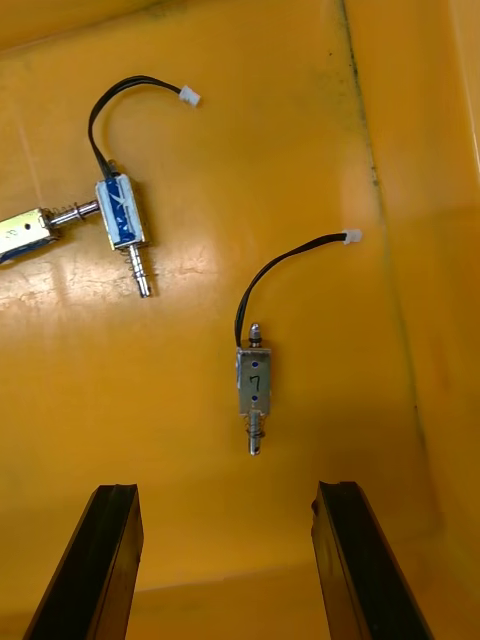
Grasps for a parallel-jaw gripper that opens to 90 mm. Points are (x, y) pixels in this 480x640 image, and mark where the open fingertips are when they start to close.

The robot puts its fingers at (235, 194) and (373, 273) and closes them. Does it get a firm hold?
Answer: No

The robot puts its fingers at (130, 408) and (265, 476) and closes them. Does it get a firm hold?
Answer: No

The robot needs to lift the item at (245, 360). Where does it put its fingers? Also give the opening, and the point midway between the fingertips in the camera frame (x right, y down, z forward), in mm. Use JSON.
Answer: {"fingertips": [[212, 302], [303, 344]], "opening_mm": 45, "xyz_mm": [12, 6, 176]}

